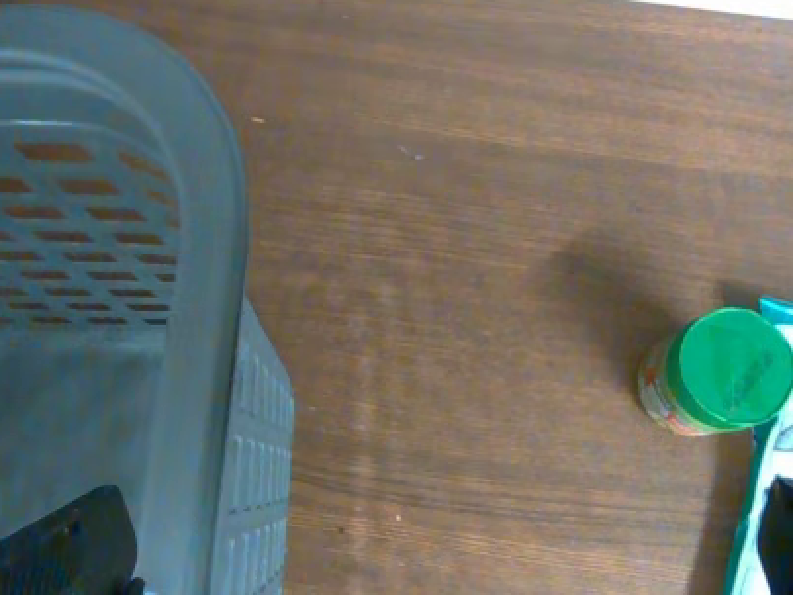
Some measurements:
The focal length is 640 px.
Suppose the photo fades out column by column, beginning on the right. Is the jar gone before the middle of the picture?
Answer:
yes
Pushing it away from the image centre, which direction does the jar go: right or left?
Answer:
right
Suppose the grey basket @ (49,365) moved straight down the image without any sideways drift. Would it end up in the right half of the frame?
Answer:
no
